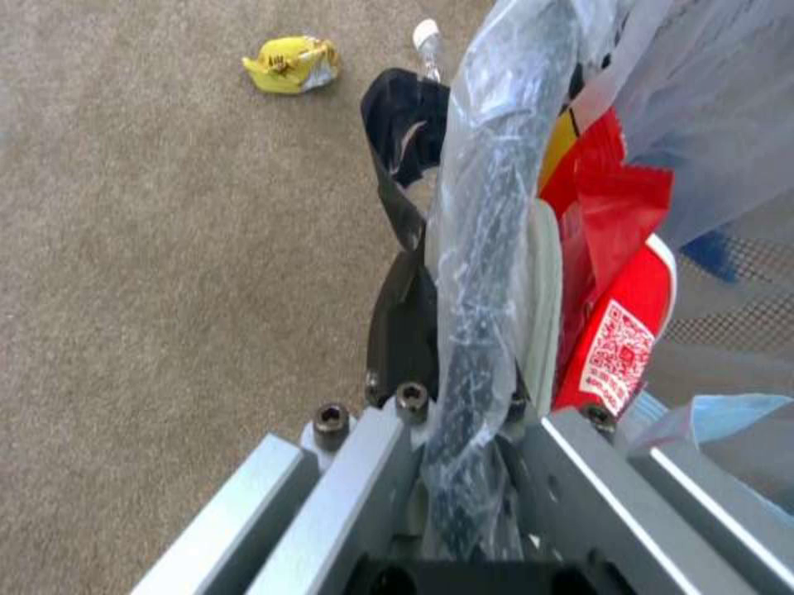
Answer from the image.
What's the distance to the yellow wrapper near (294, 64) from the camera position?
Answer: 415 millimetres
